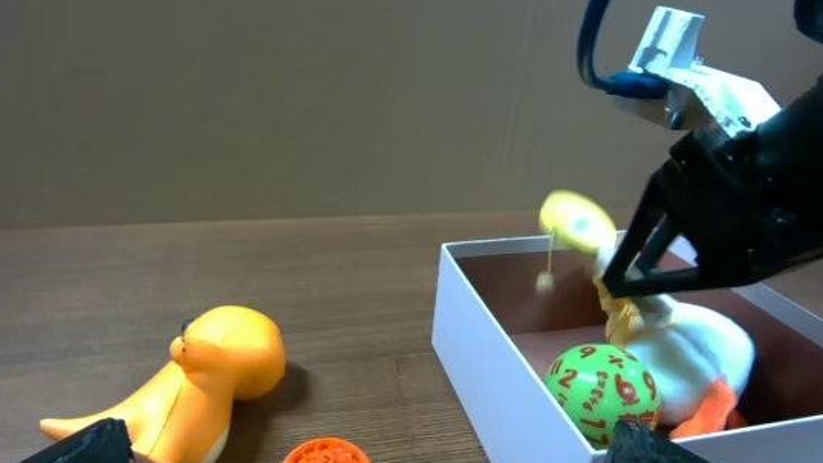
Is there more horizontal room between the box at (x=803, y=396) and the left edge of the photo than between it and the right edge? yes
To bring the white duck at (x=692, y=344) and the gripper together by moving only the white duck at (x=692, y=344), which way should it go in the camera view: right or left? left
